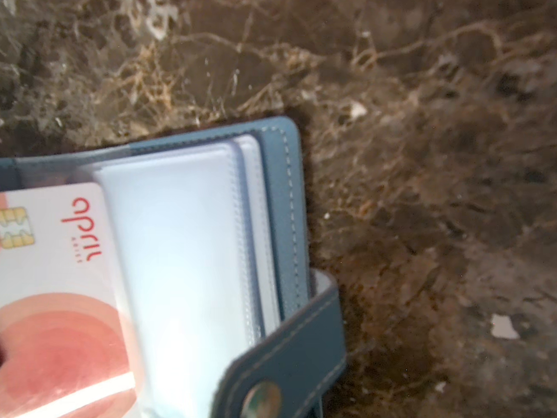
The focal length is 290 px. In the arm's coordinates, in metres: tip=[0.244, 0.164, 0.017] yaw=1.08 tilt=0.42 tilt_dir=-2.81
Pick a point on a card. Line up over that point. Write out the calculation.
Card: pixel (8, 260)
Where the gripper would land: (292, 393)
Offset right in the image ≈ -0.084 m
Offset up in the image ≈ 0.047 m
Image right, in the arm's axes = (cos(yaw), sin(yaw)) = (cos(1.08), sin(1.08)) = (0.471, 0.882)
Image up, in the arm's axes = (-sin(yaw), cos(yaw)) = (-0.882, 0.471)
Move = offset right * image right + offset up * image up = -0.084 * (0.471, 0.882) + 0.047 * (-0.882, 0.471) = (-0.081, -0.052) m
New position = tip + move = (0.244, 0.164) + (-0.081, -0.052) = (0.163, 0.112) m
Distance to move = sqrt((-0.081)^2 + (-0.052)^2) = 0.096 m
Lined up to begin with (within 0.02 m)? 0.096 >= 0.02, so no
